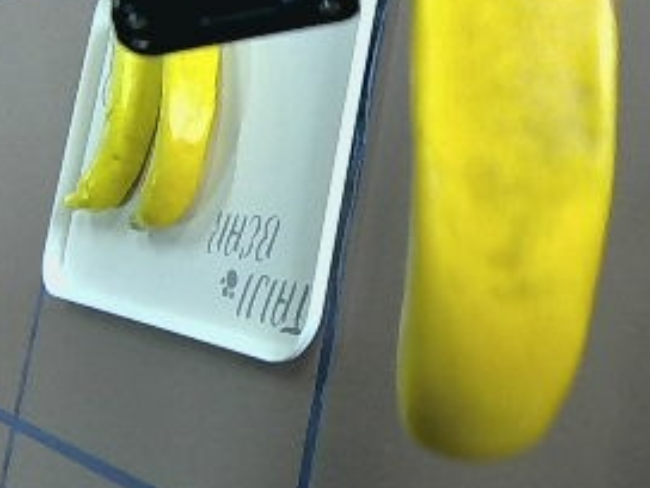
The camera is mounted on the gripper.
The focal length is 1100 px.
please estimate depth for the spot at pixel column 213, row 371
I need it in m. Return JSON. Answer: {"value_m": 0.731}
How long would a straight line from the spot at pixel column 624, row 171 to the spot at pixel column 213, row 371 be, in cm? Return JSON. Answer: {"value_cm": 33.9}
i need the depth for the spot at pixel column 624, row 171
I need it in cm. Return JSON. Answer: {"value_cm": 48.6}
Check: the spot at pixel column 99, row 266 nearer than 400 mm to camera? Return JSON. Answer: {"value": false}
